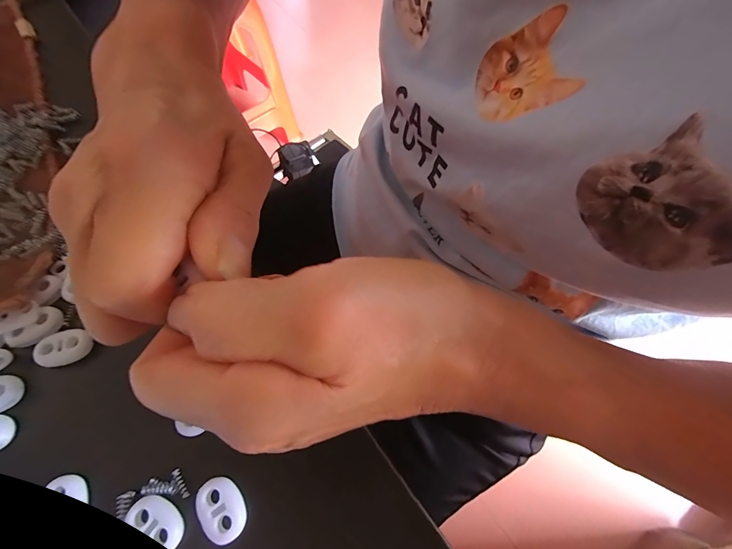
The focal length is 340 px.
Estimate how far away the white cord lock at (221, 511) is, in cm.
13.1
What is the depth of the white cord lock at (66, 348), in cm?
15.3
